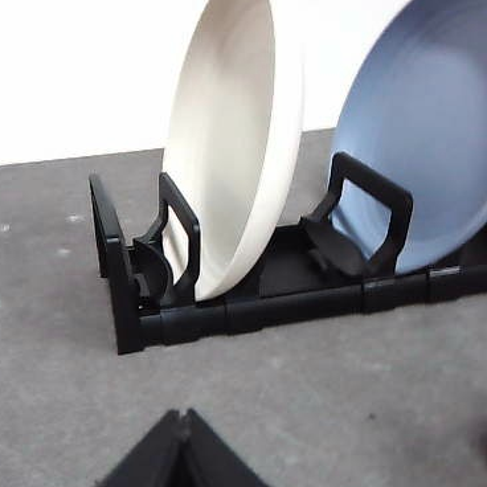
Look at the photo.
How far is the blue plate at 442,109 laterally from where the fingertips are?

right by 18.0 cm

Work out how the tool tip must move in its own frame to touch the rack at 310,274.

right by 9.5 cm, then down by 6.1 cm, then forward by 31.9 cm

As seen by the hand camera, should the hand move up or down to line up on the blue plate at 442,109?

up

